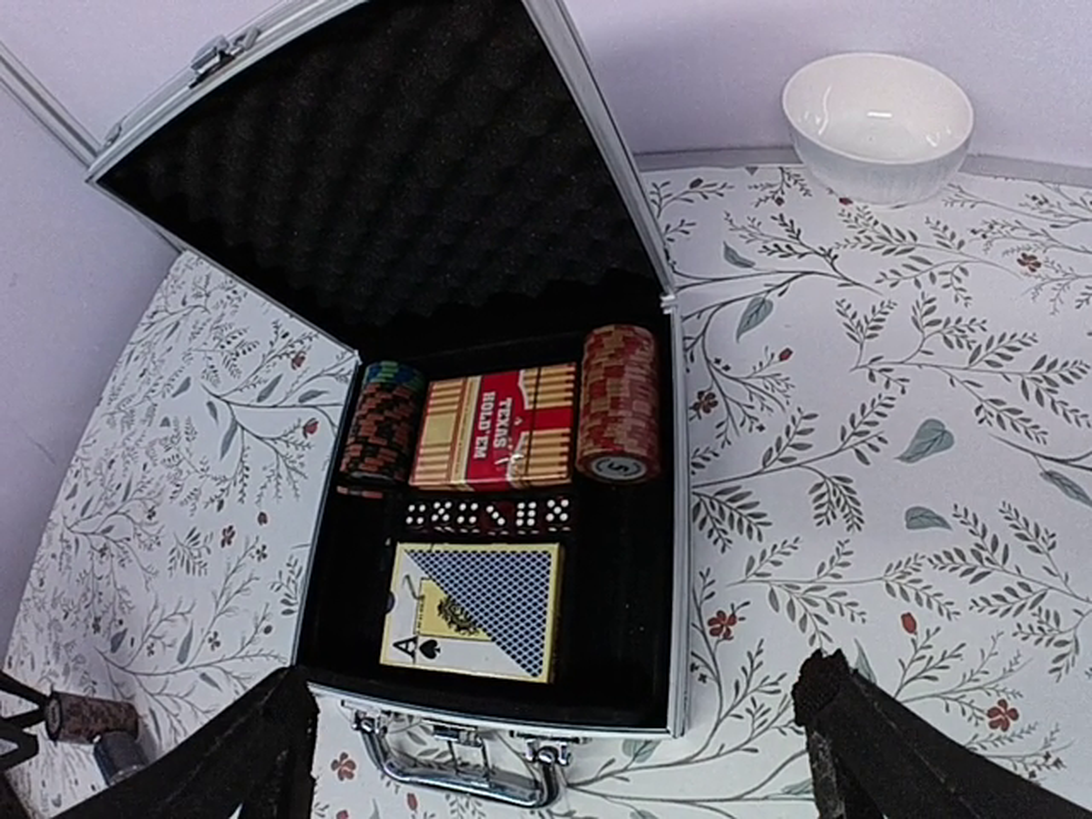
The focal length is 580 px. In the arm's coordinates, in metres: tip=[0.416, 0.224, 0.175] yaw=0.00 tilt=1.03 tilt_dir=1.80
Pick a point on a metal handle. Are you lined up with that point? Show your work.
Metal handle: pixel (536, 792)
Where the gripper would land if lowered vertically: (680, 710)
Error right in the picture: about -0.071 m
Error up in the picture: about -0.036 m
Picture right, in the arm's axes = (cos(yaw), sin(yaw)) = (cos(0.00), sin(0.00)) = (1.000, 0.000)
Picture up, in the arm's axes = (-sin(yaw), cos(yaw)) = (0.000, 1.000)
Move = error right * picture right + error up * picture up = -0.071 * (1.000, 0.000) + (-0.036) * (0.000, 1.000) = (-0.071, -0.036) m
Target = tip + move = (0.416, 0.224) + (-0.071, -0.036) = (0.345, 0.188) m
Distance to move = sqrt((-0.071)^2 + (-0.036)^2) = 0.080 m
Lined up (within 0.02 m)? 0.080 >= 0.02, so no
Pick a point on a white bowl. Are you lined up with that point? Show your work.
White bowl: pixel (881, 123)
Where the gripper would land if lowered vertically: (680, 710)
Error right in the picture: about 0.181 m
Error up in the picture: about 0.302 m
Picture right, in the arm's axes = (cos(yaw), sin(yaw)) = (cos(0.00), sin(0.00)) = (1.000, 0.000)
Picture up, in the arm's axes = (-sin(yaw), cos(yaw)) = (0.000, 1.000)
Move = error right * picture right + error up * picture up = 0.181 * (1.000, 0.000) + 0.302 * (0.000, 1.000) = (0.181, 0.302) m
Target = tip + move = (0.416, 0.224) + (0.181, 0.302) = (0.597, 0.526) m
Distance to move = sqrt(0.181^2 + 0.302^2) = 0.352 m
Lined up (within 0.02 m)? 0.352 >= 0.02, so no
